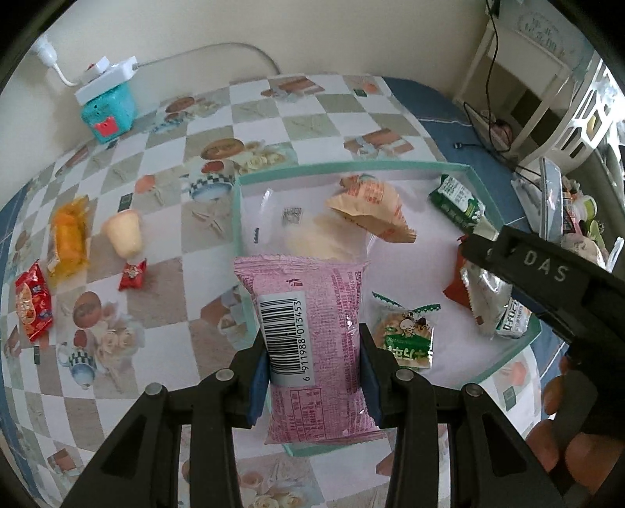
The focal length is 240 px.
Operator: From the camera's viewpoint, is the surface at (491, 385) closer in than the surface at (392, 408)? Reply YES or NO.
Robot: NO
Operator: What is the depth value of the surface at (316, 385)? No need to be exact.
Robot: 9 cm
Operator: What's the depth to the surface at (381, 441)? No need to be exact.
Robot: 15 cm
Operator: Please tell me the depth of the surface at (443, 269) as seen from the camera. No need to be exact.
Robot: 22 cm
